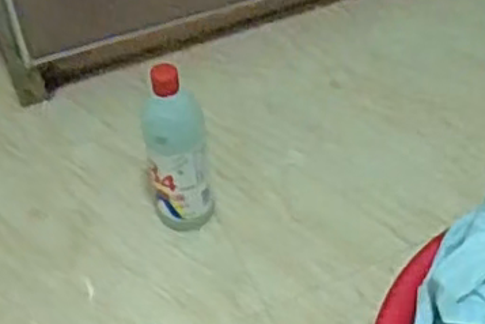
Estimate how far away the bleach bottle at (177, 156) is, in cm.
80.8
